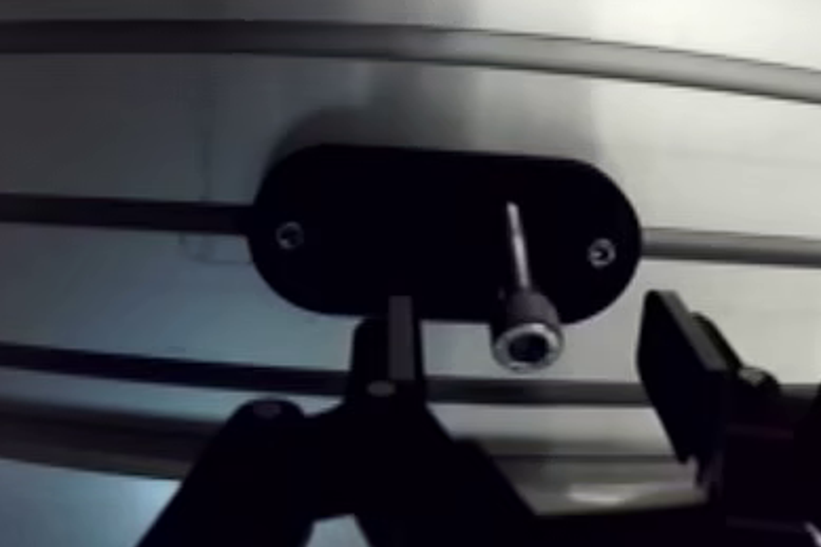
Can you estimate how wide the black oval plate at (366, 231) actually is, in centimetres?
Roughly 4.3 centimetres
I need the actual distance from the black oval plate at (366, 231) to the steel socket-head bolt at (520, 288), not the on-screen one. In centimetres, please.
Roughly 4.5 centimetres
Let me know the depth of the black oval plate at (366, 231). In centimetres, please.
Roughly 20.6 centimetres
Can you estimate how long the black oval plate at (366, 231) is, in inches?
Roughly 4.1 inches
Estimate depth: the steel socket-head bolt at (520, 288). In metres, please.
Roughly 0.182 metres
